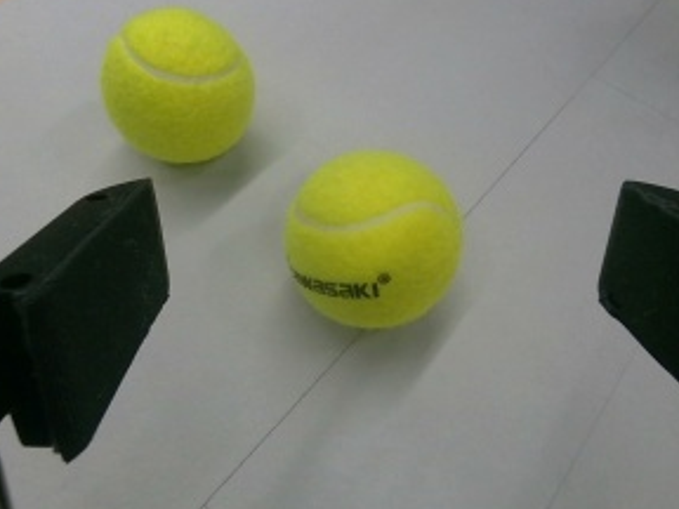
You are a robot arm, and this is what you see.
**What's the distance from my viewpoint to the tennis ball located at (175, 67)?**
20.0 cm

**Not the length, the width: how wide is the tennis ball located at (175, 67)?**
6.1 cm

